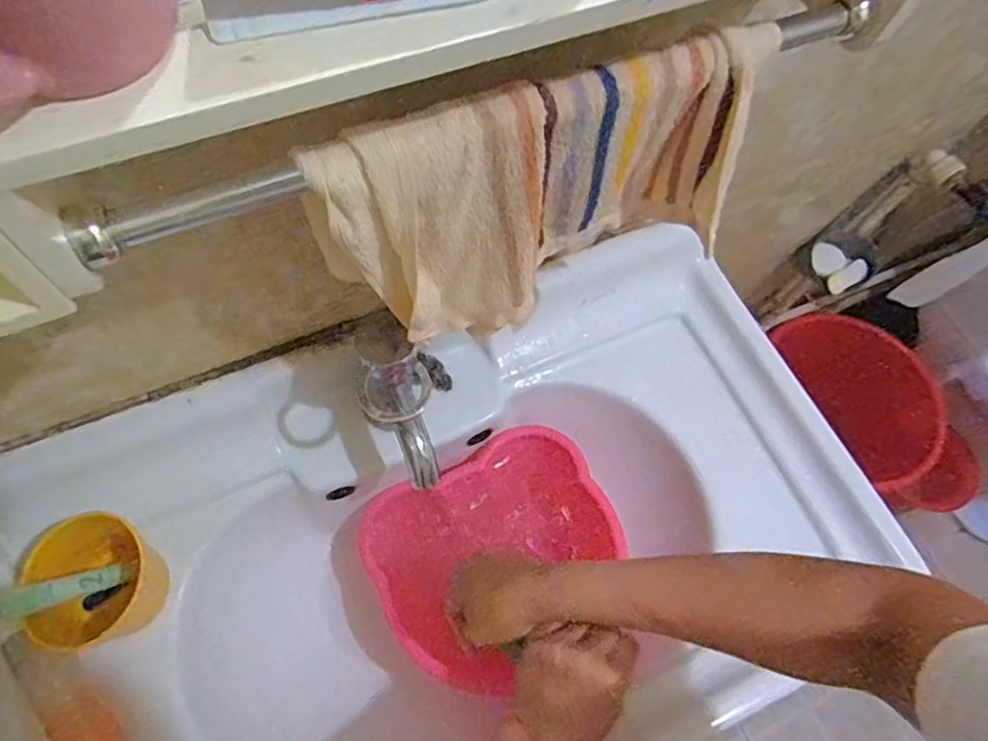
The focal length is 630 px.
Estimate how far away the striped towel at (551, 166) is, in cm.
40.8
